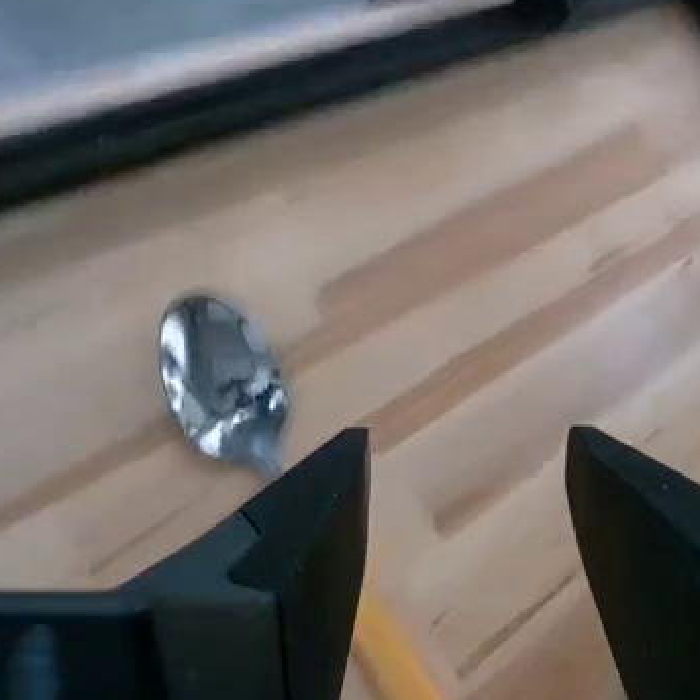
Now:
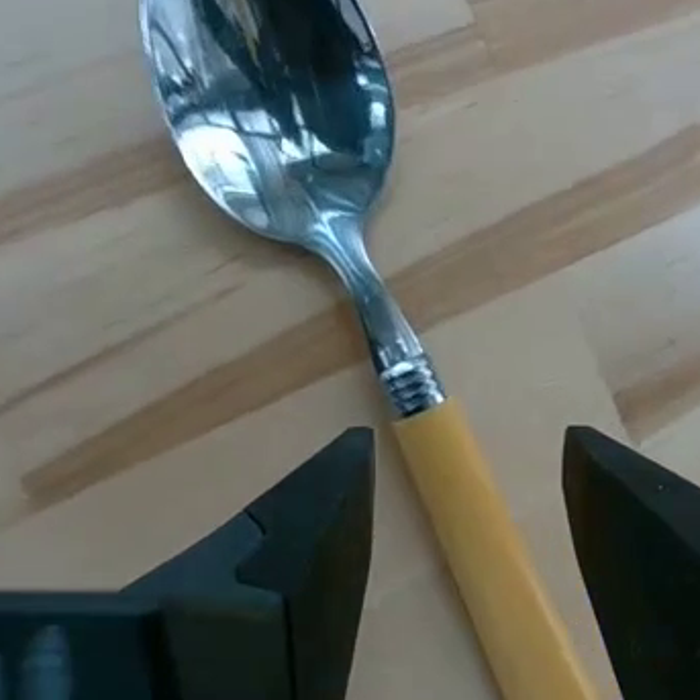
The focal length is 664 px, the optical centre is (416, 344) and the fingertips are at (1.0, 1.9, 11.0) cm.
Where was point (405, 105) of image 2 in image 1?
[291, 374]
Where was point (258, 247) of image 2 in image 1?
[219, 465]
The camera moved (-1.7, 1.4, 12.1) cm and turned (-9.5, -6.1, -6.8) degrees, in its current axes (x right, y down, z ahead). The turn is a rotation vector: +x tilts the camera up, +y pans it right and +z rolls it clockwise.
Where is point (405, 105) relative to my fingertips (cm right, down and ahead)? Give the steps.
Match in image 1: (291, 374)
Lens distortion: small
Corrected for the turn = (291, 374) rotated by (9.5, 6.1, 6.8) degrees = (366, 253)
Shift in y = 253 − 105 = 148 px
Pixels from centre = 253 − 344 = -91 px
Depth = (focal length × move down − pixels from centre × move ahead) / shift = (664 × 1.4 − (-91) × 12.1) / 148 = (929.6 − (-1101.1)) / 148 = 2030.7 / 148 = 13.7 cm
Right of the camera = (x − centre x) × depth / focal length = (405 − 416) × 13.7 / 664 = -0.2 cm
Down from the camera = (y − centre y) × depth / focal length = (105 − 344) × 13.7 / 664 = -4.9 cm
From the fingertips = (right, down, depth) − fingertips = (-0.2, -4.9, 13.7) − (1.0, 1.9, 11.0) = (-1.2, -6.8, 2.7) cm
Between the fingers? no
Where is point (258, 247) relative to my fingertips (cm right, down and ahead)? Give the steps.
Match in image 1: (219, 465)
Lens distortion: small
Corrected for the turn = (219, 465) rotated by (9.5, 6.1, 6.8) degrees = (290, 333)
Shift in y = 333 − 247 = 86 px
Pixels from centre = 333 − 344 = -11 px
Depth = (focal length × move down − pixels from centre × move ahead) / shift = (664 × 1.4 − (-11) × 12.1) / 86 = (929.6 − (-133.1)) / 86 = 1062.7 / 86 = 12.4 cm
Right of the camera = (x − centre x) × depth / focal length = (258 − 416) × 12.4 / 664 = -3.0 cm
Down from the camera = (y − centre y) × depth / focal length = (247 − 344) × 12.4 / 664 = -1.8 cm
From the fingertips = (right, down, depth) − fingertips = (-3.0, -1.8, 12.4) − (1.0, 1.9, 11.0) = (-4.0, -3.7, 1.4) cm
Between the fingers? no
